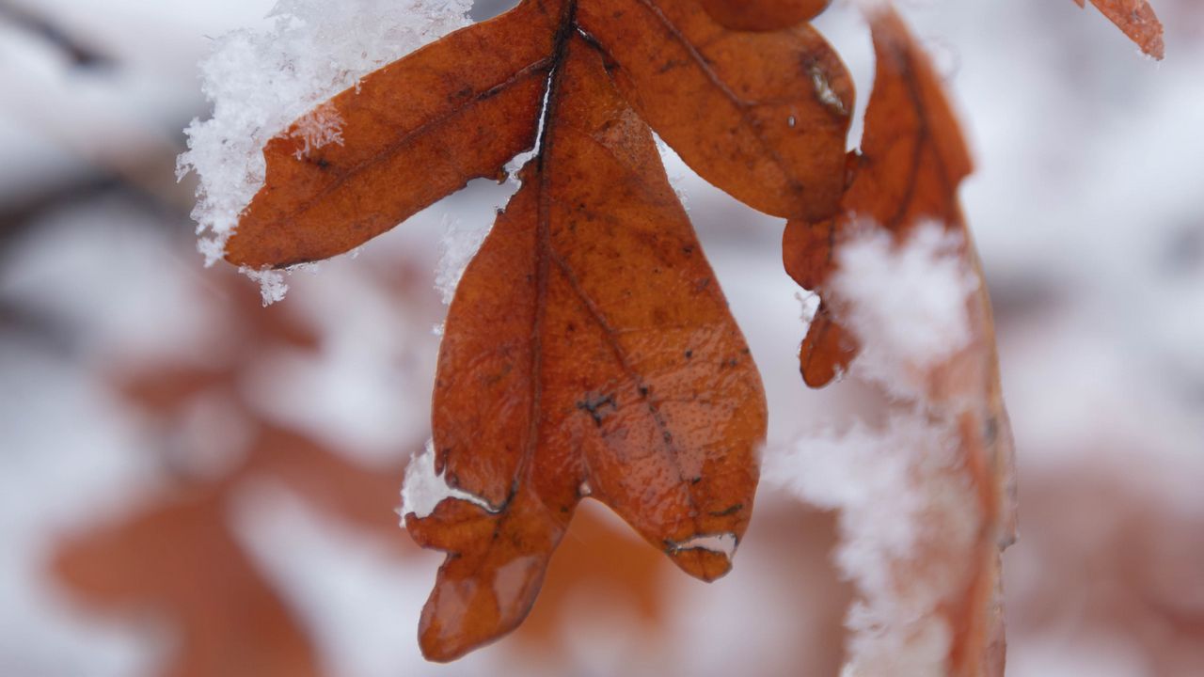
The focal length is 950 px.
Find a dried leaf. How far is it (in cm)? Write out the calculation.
Location: (948, 389)
Edge pixels: (885, 8), (962, 673)
Apparent size = sqrt((962 - 885)**2 + (673 - 8)**2) = 669 px
True size ~ 5.9 cm
Distance = focal length * true size / apparent size = 950 * 5.9 / 669 = 8.4 cm
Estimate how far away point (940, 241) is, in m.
0.082
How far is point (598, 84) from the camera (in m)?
0.115
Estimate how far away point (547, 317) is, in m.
0.116
